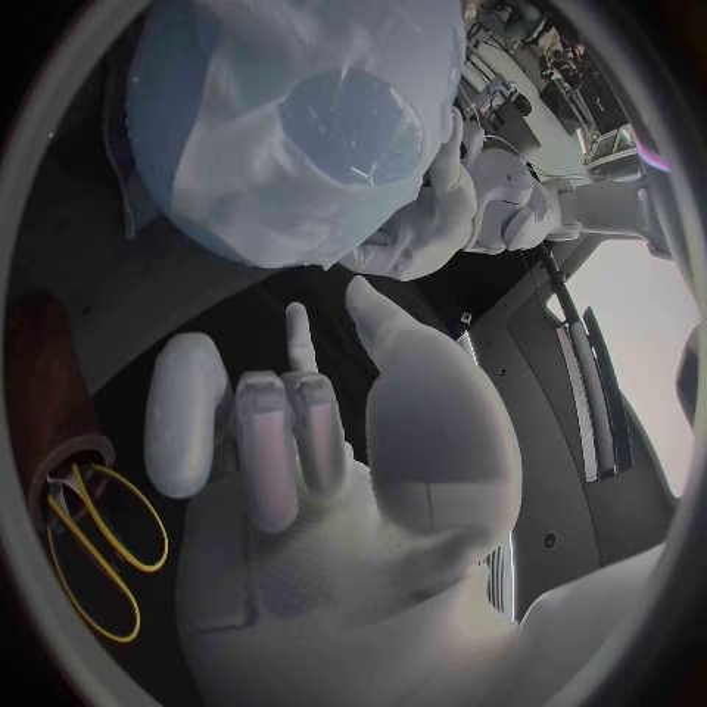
1. which of pixel x=177, y=320 and pixel x=479, y=302 does the camera see from farther away
pixel x=479, y=302
2. How far is pixel x=402, y=298 from me, looking through this camera?
around 1.67 m
3. What's the distance between pixel x=479, y=302 and pixel x=177, y=320?
around 2.87 m
